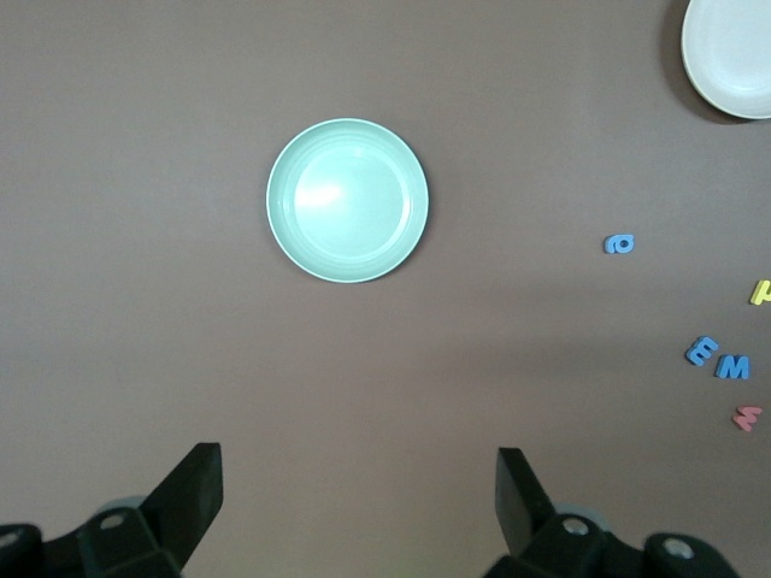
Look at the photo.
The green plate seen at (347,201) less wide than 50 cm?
yes
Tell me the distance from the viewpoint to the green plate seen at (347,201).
roughly 59.3 cm
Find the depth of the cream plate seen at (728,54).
roughly 56.0 cm
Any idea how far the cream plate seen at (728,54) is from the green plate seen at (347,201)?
roughly 49.4 cm
